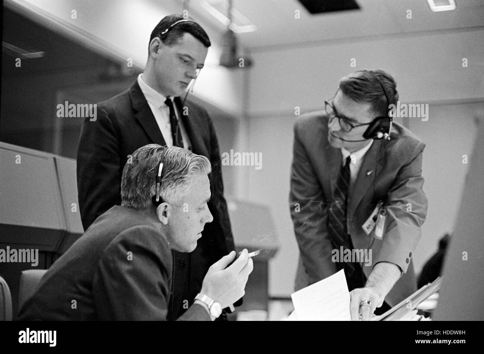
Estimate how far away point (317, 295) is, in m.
1.88
